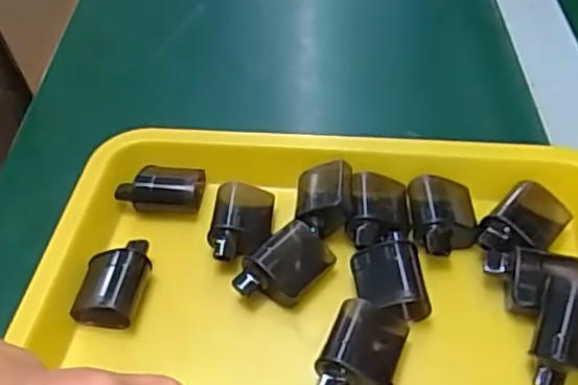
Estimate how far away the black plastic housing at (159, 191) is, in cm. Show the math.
Endpoints: (116, 187), (203, 195)
Actual size ≈ 5.8 cm
Size in the image = sqrt((203 - 116)^2 + (195 - 187)^2) = 87 px
Focal length ≈ 650 px
Depth = focal length * actual size / size in the image = 650 * 5.8 / 87 = 43.3 cm
